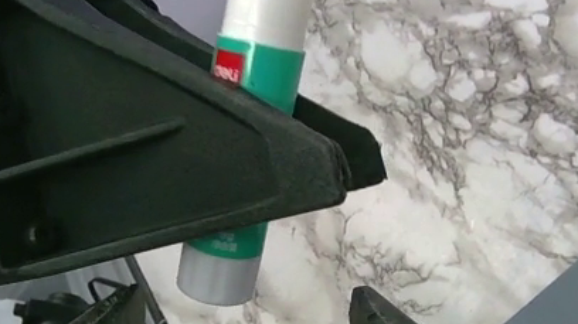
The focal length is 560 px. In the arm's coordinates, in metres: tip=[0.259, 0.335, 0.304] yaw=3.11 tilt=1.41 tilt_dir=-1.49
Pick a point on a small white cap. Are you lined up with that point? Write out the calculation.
Small white cap: at (269, 2)
Where the gripper would land if it went straight down: (244, 298)
Gap right in the image: about 0.042 m
Gap up in the image: about 0.040 m
Image right, in the arm's axes = (cos(yaw), sin(yaw)) = (cos(3.11), sin(3.11)) = (-1.000, 0.032)
Image up, in the arm's axes = (-sin(yaw), cos(yaw)) = (-0.032, -1.000)
Move = gap right * image right + gap up * image up = 0.042 * (-1.000, 0.032) + 0.040 * (-0.032, -1.000) = (-0.043, -0.039) m
New position = tip + move = (0.259, 0.335) + (-0.043, -0.039) = (0.216, 0.296) m
Length of the move = sqrt((-0.043)^2 + (-0.039)^2) = 0.058 m
Lined up (within 0.02 m)? 0.058 >= 0.02, so no
